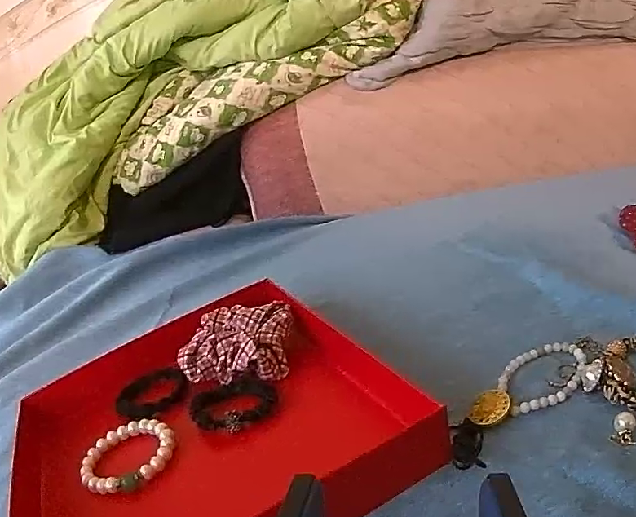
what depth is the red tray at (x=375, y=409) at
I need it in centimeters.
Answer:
The red tray at (x=375, y=409) sits about 28.1 cm away.
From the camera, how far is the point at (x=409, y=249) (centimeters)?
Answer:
Roughly 49.1 cm from the viewpoint.
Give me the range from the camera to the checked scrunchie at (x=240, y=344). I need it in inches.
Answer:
Close to 13.0 in.
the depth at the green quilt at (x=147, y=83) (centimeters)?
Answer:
The depth is 75.5 cm.
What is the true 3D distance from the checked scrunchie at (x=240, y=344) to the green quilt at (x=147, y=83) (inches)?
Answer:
Straight line: 23.4 in.
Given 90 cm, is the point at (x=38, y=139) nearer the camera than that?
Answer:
yes
